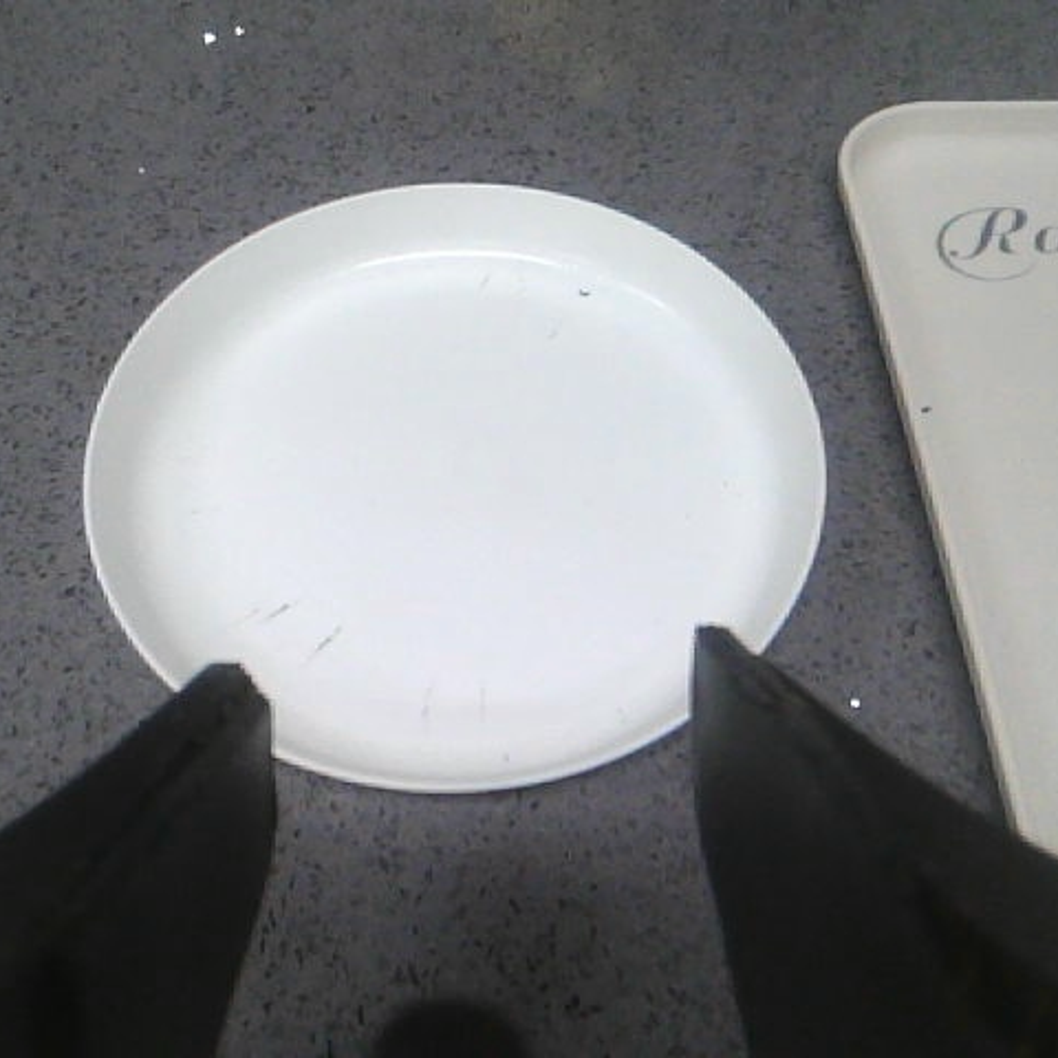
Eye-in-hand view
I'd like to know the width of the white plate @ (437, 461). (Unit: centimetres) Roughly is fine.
18
